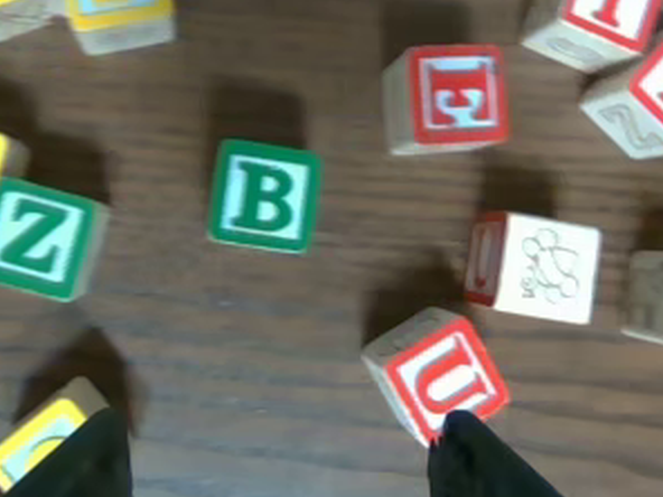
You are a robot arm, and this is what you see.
Q: For this image, determine the depth of the surface at x=204, y=216. Roughly is fine.
A: The surface at x=204, y=216 sits about 9 inches away.
Q: How far away does the surface at x=57, y=433 sit from the point where this was shot? Roughly is fine.
A: It's about 8 inches away.
Q: If I'm looking through this camera, how far away is the surface at x=330, y=126? Roughly is fine.
A: Around 10 inches.
